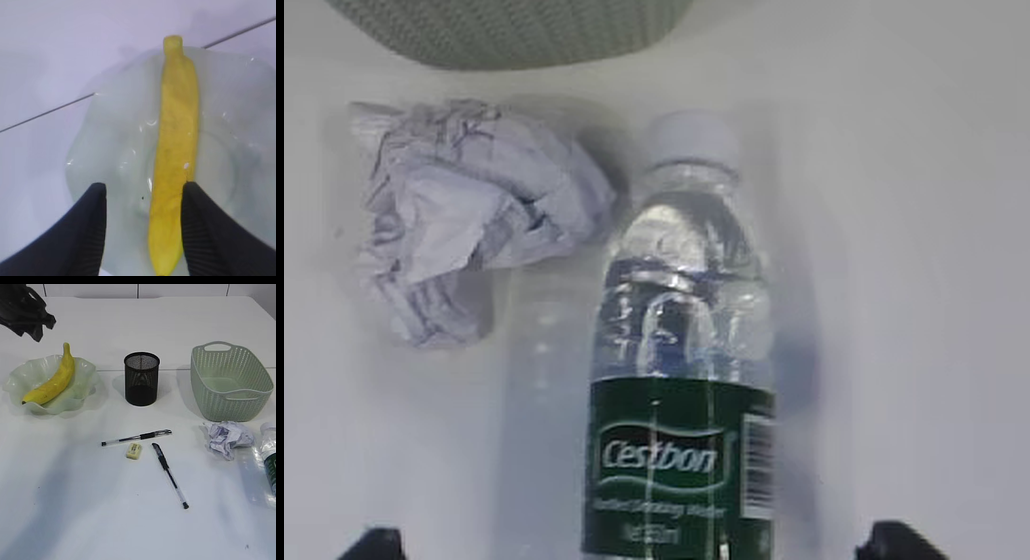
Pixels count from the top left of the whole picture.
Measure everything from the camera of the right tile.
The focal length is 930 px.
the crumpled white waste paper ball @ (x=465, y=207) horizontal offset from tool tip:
Left 0.050 m
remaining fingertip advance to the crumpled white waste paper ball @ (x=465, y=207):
0.201 m
